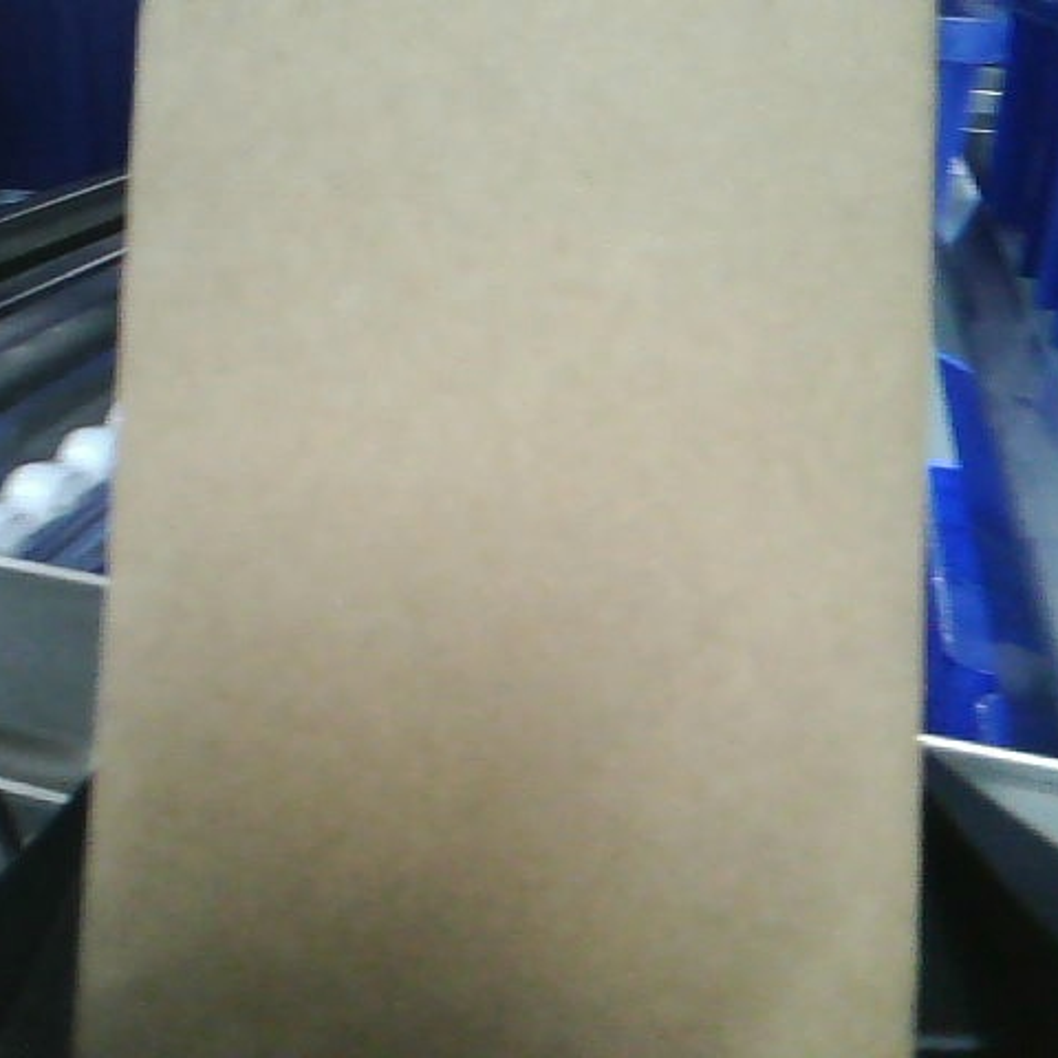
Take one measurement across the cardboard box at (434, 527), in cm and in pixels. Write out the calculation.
Actual size ≈ 5.8 cm
Edge pixels: (114, 520), (923, 538)
Apparent size = √((923 − 114)² + (538 − 520)²) = 809 px
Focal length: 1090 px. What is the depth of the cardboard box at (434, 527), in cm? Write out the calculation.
Depth = focal length × actual size / apparent size = 1090 × 5.8 / 809 = 7.8 cm
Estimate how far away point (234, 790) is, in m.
0.077
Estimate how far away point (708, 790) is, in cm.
7.7
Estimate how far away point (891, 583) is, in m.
0.078
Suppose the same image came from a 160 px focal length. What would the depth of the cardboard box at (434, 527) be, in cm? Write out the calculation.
Depth = focal length × actual size / apparent size = 160 × 5.8 / 809 = 1.1 cm
